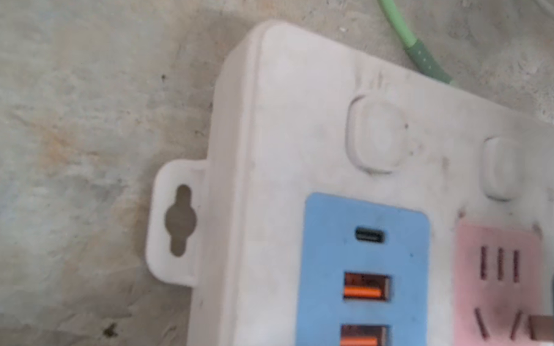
point (x=82, y=252) depth (from camera) ... 9.2 cm.
point (x=82, y=252) to the white power strip at (x=298, y=120) dist ... 5.4 cm.
point (x=391, y=342) to point (x=261, y=334) dist ... 3.0 cm.
range to point (x=405, y=304) ... 8.7 cm.
true distance point (x=343, y=149) to point (x=5, y=41) ... 7.4 cm.
point (x=405, y=304) / point (x=360, y=65) distance ... 5.1 cm.
point (x=391, y=342) range from camera ... 8.4 cm.
point (x=5, y=41) camera range ... 9.3 cm.
